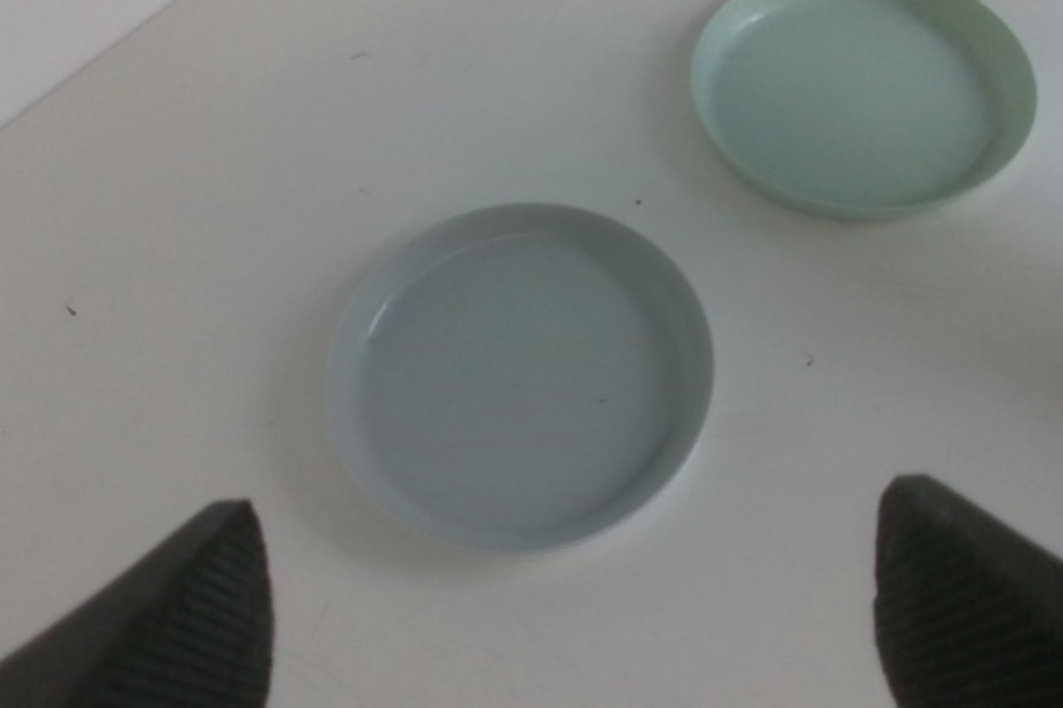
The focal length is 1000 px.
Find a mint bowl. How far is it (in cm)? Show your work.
Location: (863, 87)
Endpoints: (691, 92), (1035, 92)
Apparent size = 1035 - 691 = 344 px
Physical size ~ 19.0 cm
Depth = focal length * physical size / apparent size = 1000 * 19.0 / 344 = 55.2 cm
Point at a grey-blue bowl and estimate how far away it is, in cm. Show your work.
Location: (521, 373)
Endpoints: (329, 378), (711, 378)
Apparent size = 711 - 329 = 382 px
Physical size ~ 18.5 cm
Depth = focal length * physical size / apparent size = 1000 * 18.5 / 382 = 48.4 cm
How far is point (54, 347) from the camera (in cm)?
53.3
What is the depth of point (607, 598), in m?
0.435
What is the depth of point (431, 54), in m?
0.647
